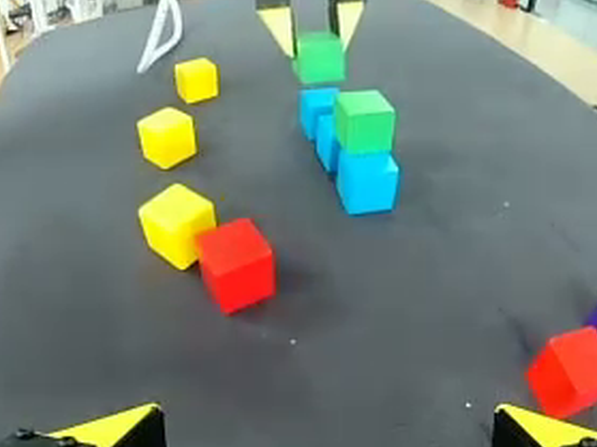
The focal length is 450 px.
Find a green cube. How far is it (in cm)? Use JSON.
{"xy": [366, 118], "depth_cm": 25.0}
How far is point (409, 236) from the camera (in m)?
0.263
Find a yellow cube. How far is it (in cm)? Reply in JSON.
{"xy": [176, 214], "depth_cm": 22.2}
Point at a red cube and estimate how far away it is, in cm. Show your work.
Pixel: (234, 253)
Endpoints: (221, 228), (253, 302)
Size in the image = √((253 − 221)² + (302 − 228)²) = 81 px
Physical size ≈ 3.9 cm
Distance = focal length × physical size / size in the image = 450 × 3.9 / 81 = 21.7 cm
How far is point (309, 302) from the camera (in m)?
0.225
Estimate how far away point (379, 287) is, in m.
0.235
